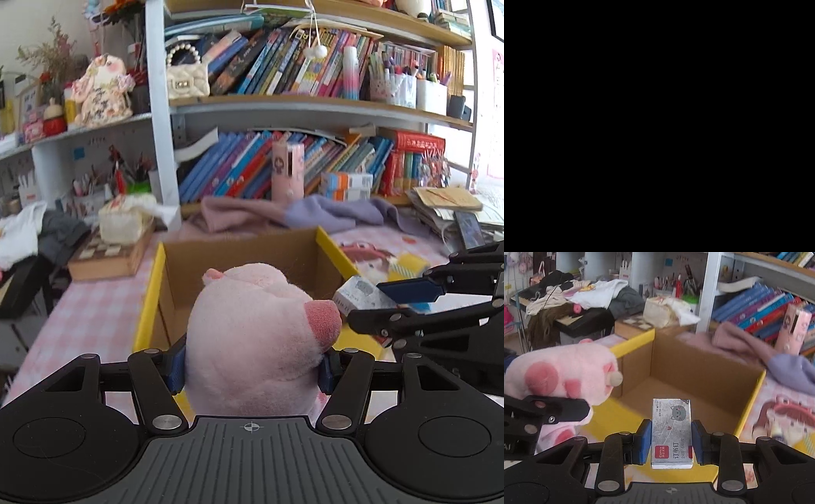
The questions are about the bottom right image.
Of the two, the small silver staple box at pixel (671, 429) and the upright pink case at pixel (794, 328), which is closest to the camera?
the small silver staple box

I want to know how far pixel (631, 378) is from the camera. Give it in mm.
approximately 423 millimeters

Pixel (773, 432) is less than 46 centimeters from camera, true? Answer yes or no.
yes

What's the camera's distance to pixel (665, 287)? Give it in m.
approximately 0.920 meters

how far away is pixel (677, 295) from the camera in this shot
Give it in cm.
approximately 74.6 centimeters

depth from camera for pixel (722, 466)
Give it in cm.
approximately 6.6 centimeters

